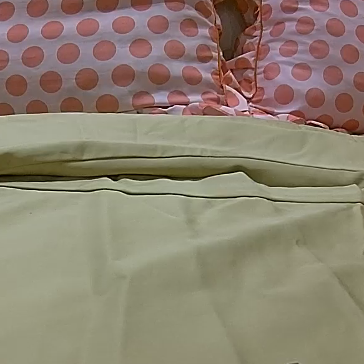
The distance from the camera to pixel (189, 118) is 355 mm.
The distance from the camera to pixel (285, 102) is 520 mm.
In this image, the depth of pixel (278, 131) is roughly 366 mm.
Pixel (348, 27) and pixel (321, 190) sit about 342 mm from each other.
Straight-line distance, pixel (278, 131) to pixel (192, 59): 189 mm.
